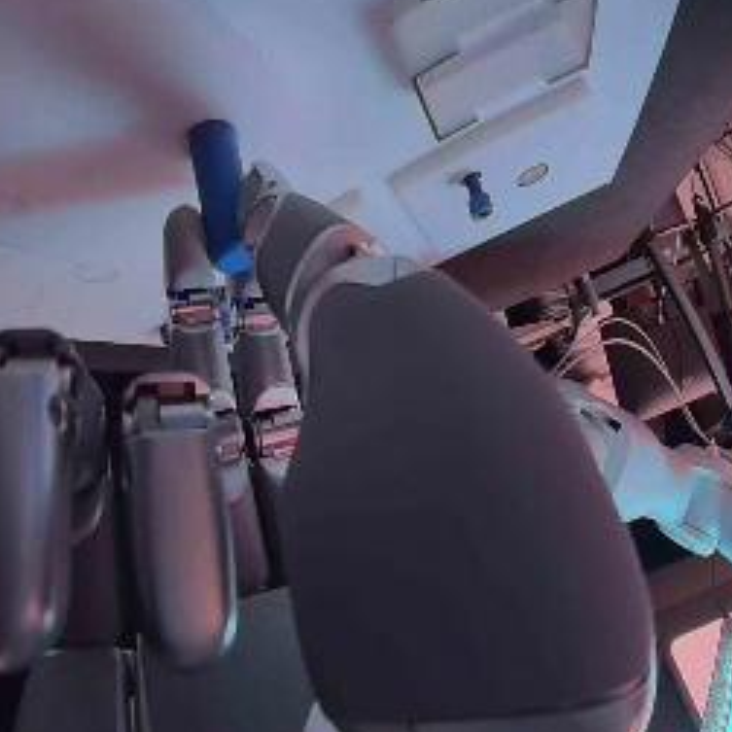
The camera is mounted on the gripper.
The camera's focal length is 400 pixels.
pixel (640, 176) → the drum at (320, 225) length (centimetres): not visible
estimated depth of the small blue peg at (217, 191) (centimetres): 12.2
pixel (255, 56) depth from viewpoint (centimetres): 10.5
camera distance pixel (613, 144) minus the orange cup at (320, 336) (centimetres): not visible
measured depth of pixel (351, 56) (centimetres): 11.8
